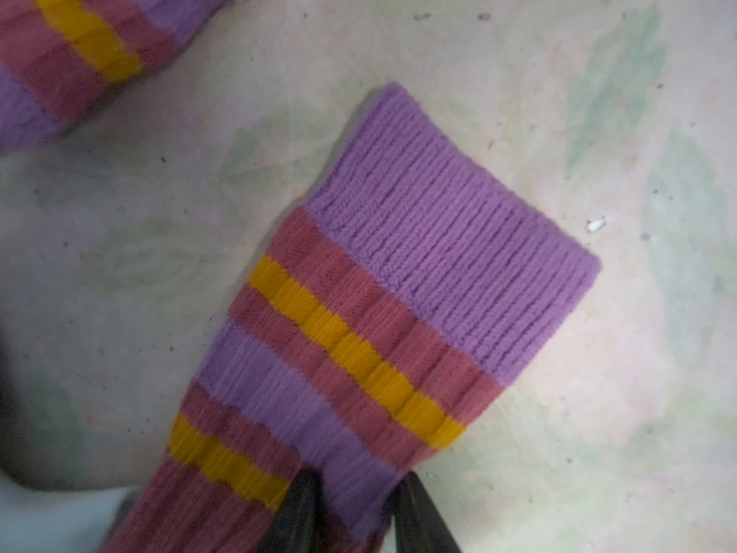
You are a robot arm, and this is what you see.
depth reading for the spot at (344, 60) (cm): 9
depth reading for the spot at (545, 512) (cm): 9
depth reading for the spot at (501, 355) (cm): 8
